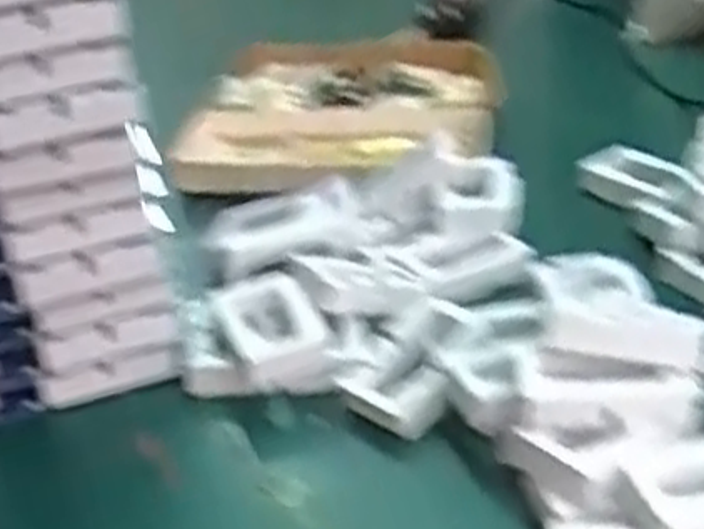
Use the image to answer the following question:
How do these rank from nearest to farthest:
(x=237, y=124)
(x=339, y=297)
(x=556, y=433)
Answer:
(x=556, y=433), (x=339, y=297), (x=237, y=124)

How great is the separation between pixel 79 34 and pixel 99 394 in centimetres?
16.6

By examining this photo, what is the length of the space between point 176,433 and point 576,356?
184 mm

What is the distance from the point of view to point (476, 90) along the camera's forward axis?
0.80m

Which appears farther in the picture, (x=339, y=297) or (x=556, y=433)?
(x=339, y=297)

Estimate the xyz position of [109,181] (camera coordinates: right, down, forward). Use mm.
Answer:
(-99, -34, 488)

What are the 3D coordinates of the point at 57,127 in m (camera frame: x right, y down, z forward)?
(-0.115, -0.053, 0.466)

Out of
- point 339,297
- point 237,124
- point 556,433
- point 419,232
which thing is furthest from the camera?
point 237,124

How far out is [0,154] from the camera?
0.46 m

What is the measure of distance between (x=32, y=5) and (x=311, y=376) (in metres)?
0.19

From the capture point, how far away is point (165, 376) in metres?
0.54

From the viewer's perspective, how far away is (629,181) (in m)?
0.67

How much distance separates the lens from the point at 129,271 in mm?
517

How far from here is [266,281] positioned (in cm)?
55.6

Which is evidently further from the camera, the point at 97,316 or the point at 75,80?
the point at 97,316

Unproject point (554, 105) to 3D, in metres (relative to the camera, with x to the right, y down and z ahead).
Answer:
(0.170, -0.133, 0.992)

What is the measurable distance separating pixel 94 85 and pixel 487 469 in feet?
0.72

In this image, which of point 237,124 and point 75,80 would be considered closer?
point 75,80

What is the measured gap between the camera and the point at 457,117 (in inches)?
31.26

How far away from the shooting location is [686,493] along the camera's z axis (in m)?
0.41

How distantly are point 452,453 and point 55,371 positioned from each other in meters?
0.18

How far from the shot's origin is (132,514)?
487 mm

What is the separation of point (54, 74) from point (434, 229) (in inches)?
9.09
